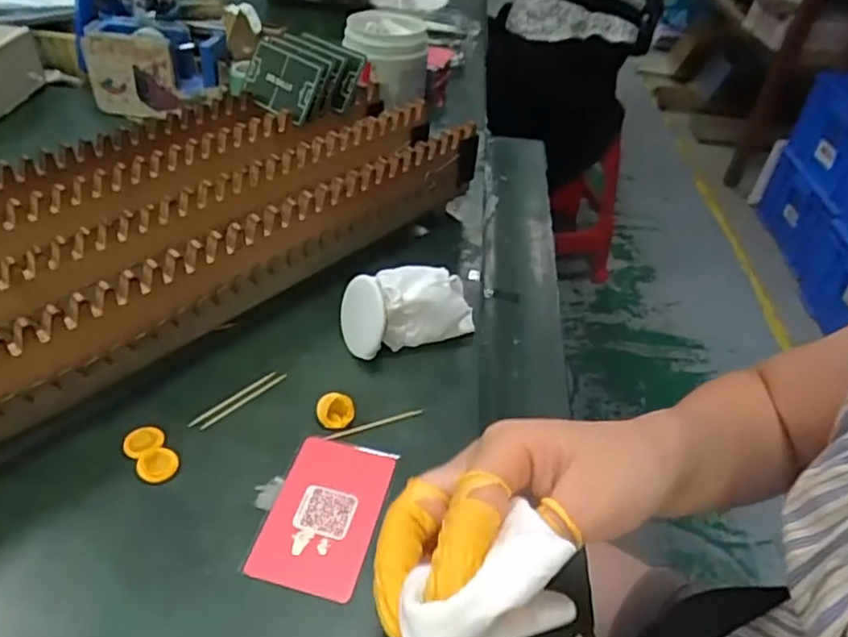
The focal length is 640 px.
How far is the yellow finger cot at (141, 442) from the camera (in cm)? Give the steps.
Edge pixels: (122, 450), (163, 431)
Real span: about 2.5 cm
Span in the image = sqrt((163 - 122)^2 + (450 - 431)^2) = 45 px
Depth = focal length * real span / span in the image = 640 * 2.5 / 45 = 35.6 cm
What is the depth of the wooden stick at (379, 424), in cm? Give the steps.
Edge pixels: (325, 439), (423, 410)
Real span: about 6.1 cm
Span in the image = sqrt((423 - 325)^2 + (439 - 410)^2) = 102 px
Depth = focal length * real span / span in the image = 640 * 6.1 / 102 = 38.3 cm
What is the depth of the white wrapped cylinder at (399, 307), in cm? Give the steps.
Edge pixels: (340, 323), (463, 292)
Real span: about 8.6 cm
Span in the image = sqrt((463 - 340)^2 + (323 - 292)^2) = 127 px
Depth = focal length * real span / span in the image = 640 * 8.6 / 127 = 43.3 cm
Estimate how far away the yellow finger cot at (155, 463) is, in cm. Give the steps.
Edge pixels: (135, 465), (180, 465)
Real span: about 2.4 cm
Span in the image = 180 - 135 = 45 px
Depth = focal length * real span / span in the image = 640 * 2.4 / 45 = 34.1 cm
